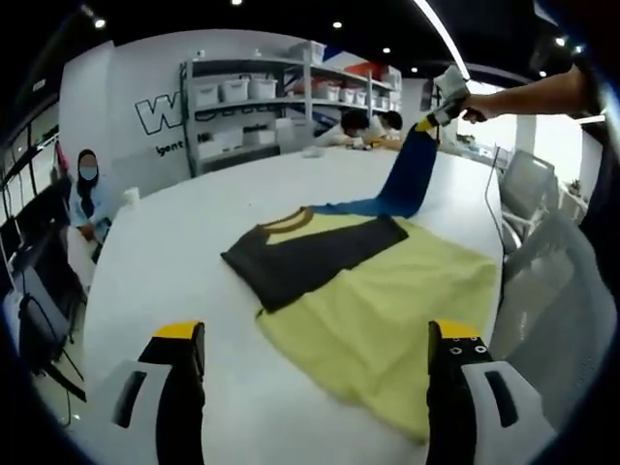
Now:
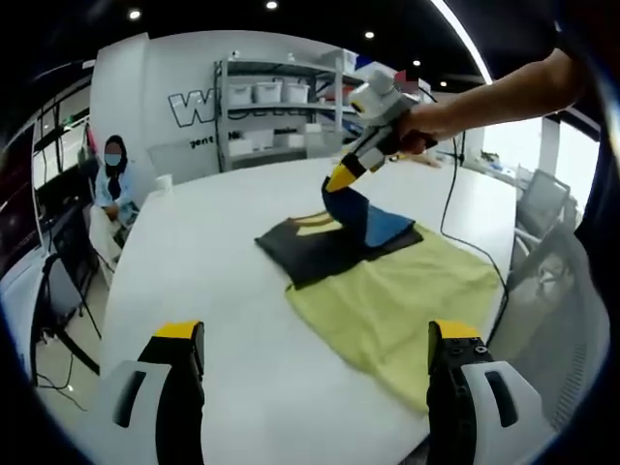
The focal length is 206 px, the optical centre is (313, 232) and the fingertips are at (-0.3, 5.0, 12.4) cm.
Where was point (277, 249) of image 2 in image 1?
[245, 265]
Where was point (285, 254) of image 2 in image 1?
[254, 270]
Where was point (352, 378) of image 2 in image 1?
[339, 411]
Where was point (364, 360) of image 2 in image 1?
[352, 391]
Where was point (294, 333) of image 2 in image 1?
[270, 365]
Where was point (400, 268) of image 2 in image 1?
[385, 274]
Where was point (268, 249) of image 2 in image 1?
[236, 266]
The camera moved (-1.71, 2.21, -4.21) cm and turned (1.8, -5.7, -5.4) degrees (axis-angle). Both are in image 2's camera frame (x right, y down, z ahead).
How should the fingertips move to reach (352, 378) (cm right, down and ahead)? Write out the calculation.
Same point in image 1: (339, 411)
Lens distortion: too large to triangulate
Estimated depth: about 16.8 cm
Right of the camera: about 3.9 cm
Down from the camera: about 14.8 cm
Offset = (right, down, depth) - fingertips = (3.9, 14.8, 16.8) - (-0.3, 5.0, 12.4) = (4.2, 9.8, 4.4) cm
Between the fingers? no
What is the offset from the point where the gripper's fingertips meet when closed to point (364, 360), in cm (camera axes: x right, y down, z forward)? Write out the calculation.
Same point in image 1: (352, 391)
Lens distortion: too large to triangulate
Estimated depth: about 18.3 cm
Right of the camera: about 5.4 cm
Down from the camera: about 13.6 cm
Offset = (right, down, depth) - fingertips = (5.4, 13.6, 18.3) - (-0.3, 5.0, 12.4) = (5.7, 8.6, 5.9) cm
Between the fingers? no
